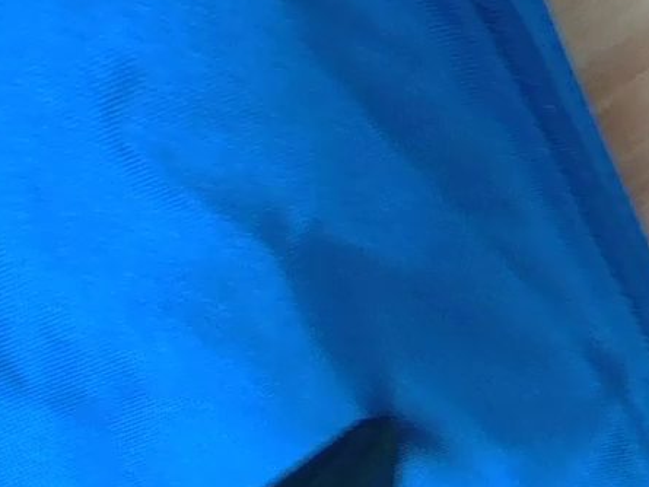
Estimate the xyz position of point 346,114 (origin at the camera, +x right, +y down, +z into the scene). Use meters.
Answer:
(0.004, -0.017, 0.133)

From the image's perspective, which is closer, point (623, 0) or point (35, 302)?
point (623, 0)

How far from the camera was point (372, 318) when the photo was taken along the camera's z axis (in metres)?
0.144

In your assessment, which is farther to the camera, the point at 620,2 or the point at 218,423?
the point at 218,423

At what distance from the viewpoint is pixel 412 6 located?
0.126 m

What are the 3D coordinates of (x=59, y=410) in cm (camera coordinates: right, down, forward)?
(-3.9, 2.6, 15.6)

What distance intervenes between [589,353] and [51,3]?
88 millimetres

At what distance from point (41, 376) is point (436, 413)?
0.059 m

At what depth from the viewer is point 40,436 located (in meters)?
0.159

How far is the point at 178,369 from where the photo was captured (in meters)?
0.152

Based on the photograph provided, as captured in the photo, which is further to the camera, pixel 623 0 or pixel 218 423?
pixel 218 423

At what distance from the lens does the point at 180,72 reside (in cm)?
13.4

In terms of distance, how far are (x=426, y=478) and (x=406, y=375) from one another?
20 mm

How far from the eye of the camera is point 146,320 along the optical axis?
0.487ft

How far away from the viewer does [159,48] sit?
0.436 feet

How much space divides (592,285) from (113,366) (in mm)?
73

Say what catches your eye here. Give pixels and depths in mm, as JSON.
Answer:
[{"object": "napkin", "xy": [72, 207], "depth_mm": 143}]

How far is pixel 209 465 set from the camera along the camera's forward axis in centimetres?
15.8
